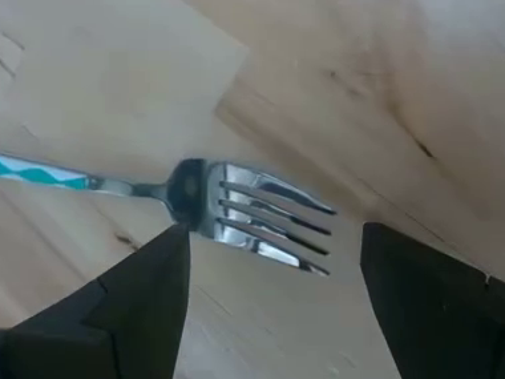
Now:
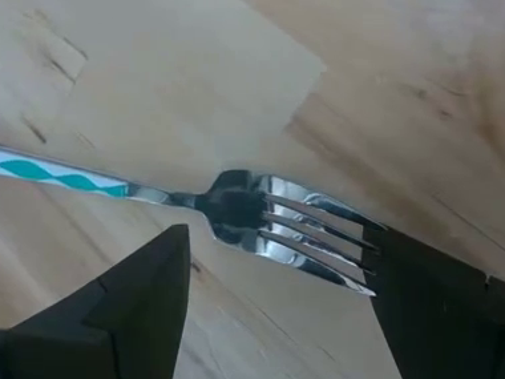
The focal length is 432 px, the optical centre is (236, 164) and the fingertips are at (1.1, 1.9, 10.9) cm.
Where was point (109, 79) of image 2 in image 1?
[49, 70]
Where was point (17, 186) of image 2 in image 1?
out of view
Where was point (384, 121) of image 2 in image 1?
[302, 102]
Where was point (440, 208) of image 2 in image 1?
[355, 182]
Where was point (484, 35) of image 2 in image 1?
[387, 18]
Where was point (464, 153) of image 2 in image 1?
[373, 129]
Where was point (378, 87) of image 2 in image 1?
[295, 69]
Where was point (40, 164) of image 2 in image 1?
out of view
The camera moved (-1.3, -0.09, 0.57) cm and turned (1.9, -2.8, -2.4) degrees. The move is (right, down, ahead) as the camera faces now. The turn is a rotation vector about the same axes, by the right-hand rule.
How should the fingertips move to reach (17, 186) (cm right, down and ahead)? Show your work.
Match in image 1: out of view, so can't triangulate
Estimated depth ≈ 16.7 cm
Right of the camera = (x − centre x) × depth / focal length = (17 − 236) × 16.7 / 432 = -8.5 cm
Down from the camera = (y − centre y) × depth / focal length = (186 − 164) × 16.7 / 432 = 0.9 cm
Offset = (right, down, depth) − fingertips = (-8.5, 0.9, 16.7) − (1.1, 1.9, 10.9) = (-9.6, -1.0, 5.8) cm
Between the fingers? no
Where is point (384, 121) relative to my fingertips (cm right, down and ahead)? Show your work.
Match in image 1: (302, 102)
Lens distortion: small
With the camera's turn undone = (302, 102) rotated by (-1.9, 2.8, 2.4) degrees = (326, 119)
Shift in x = 326 − 384 = -58 px
Pixels from centre = 326 − 236 = 90 px
Depth = (focal length × move right − pixels from centre × move ahead) / shift = (432 × (-1.3) − 90 × 0.57) / (-58) = (-561.6 − 51.3) / (-58) = -612.9 / (-58) = 10.6 cm
Right of the camera = (x − centre x) × depth / focal length = (384 − 236) × 10.6 / 432 = 3.6 cm
Down from the camera = (y − centre y) × depth / focal length = (121 − 164) × 10.6 / 432 = -1.1 cm
Offset = (right, down, depth) − fingertips = (3.6, -1.1, 10.6) − (1.1, 1.9, 10.9) = (2.5, -3.0, -0.3) cm
Between the fingers? no
